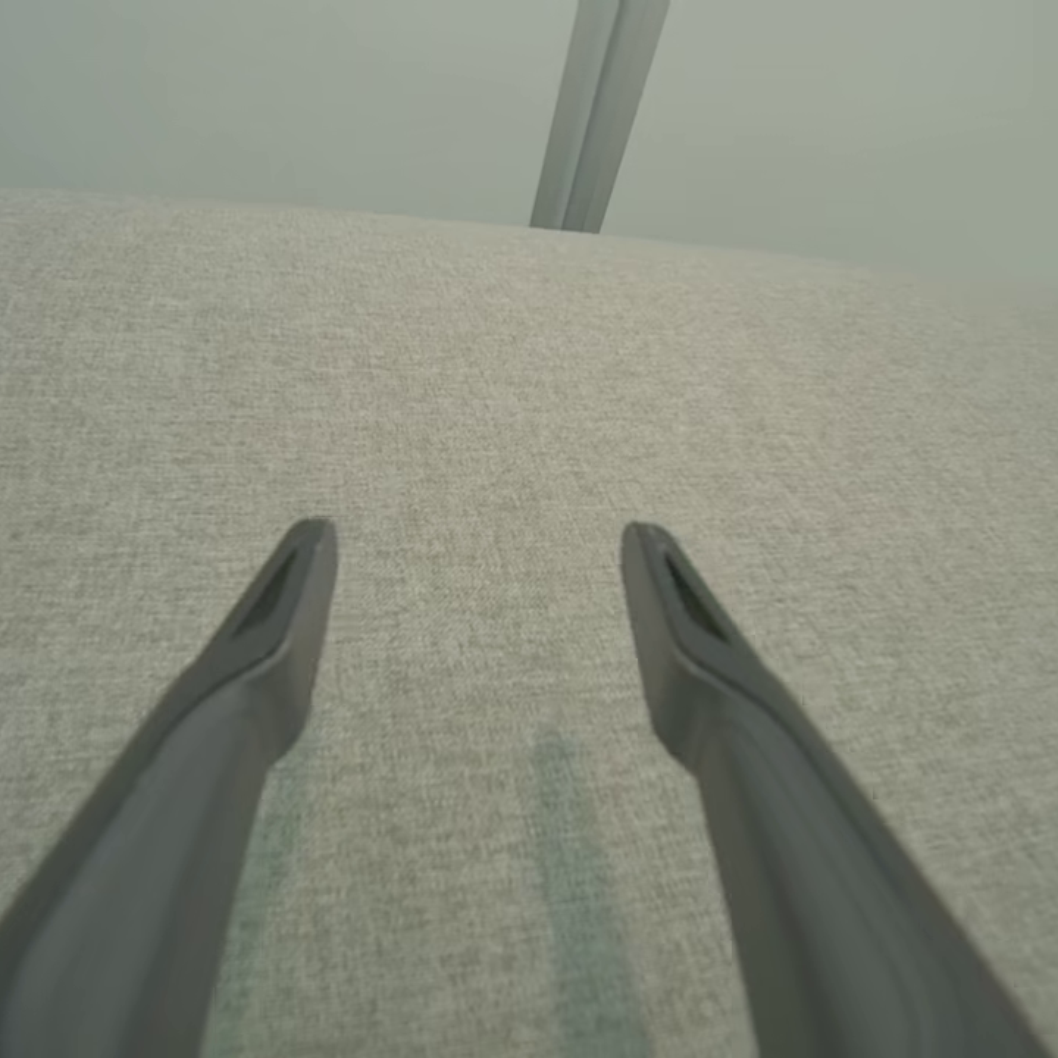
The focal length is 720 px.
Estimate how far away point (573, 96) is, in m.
0.580
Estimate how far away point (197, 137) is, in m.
0.546
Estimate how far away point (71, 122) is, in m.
0.523
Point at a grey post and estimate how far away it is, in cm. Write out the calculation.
Location: (597, 118)
Opposite edges: (556, 103), (634, 121)
Apparent size = sqrt((634 - 556)**2 + (121 - 103)**2) = 80 px
Actual size ~ 6.9 cm
Depth = focal length * actual size / apparent size = 720 * 6.9 / 80 = 62.1 cm
